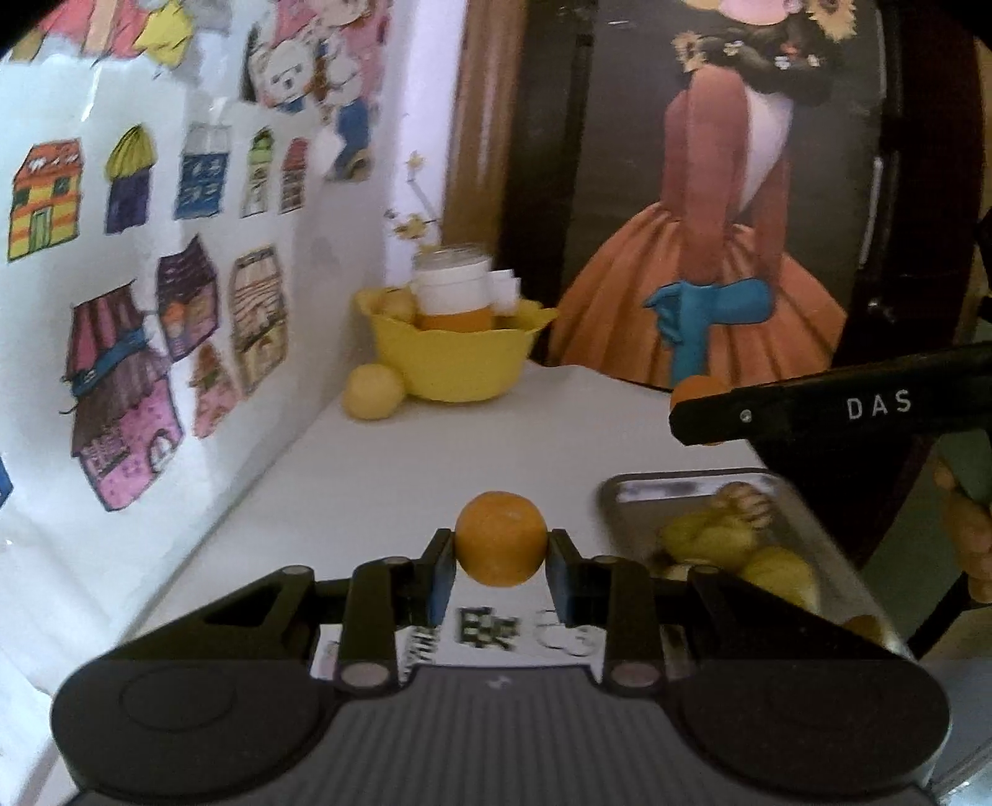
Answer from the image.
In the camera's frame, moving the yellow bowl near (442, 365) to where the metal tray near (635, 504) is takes 17.2 cm to the right, 12.7 cm down and 6.4 cm back.
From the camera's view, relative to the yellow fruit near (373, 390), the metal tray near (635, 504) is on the right.
